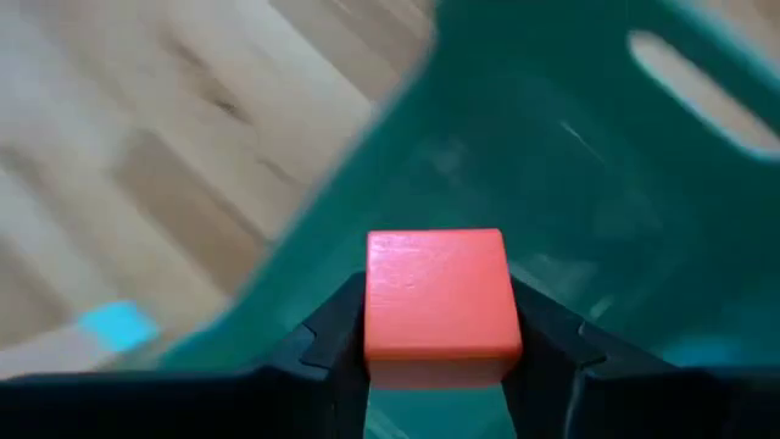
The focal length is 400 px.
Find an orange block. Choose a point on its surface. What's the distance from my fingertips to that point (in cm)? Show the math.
Where the fingertips would meet: at (436, 288), depth: about 10.9 cm
Orange block: at (443, 327), depth: about 7.9 cm
Ahead = object depth - fingertip depth = 7.9 - 10.9 = -3.0 cm
Right of the fingertips: about -0.2 cm
Down from the fingertips: about 0.3 cm
Straight-line distance = sqrt(ahead^2 + right^2 + down^2) = sqrt((-3.0)^2 + (-0.2)^2 + 0.3^2) = 3.0 cm
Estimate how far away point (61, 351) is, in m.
0.252
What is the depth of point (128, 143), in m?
0.216
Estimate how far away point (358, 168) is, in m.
0.191
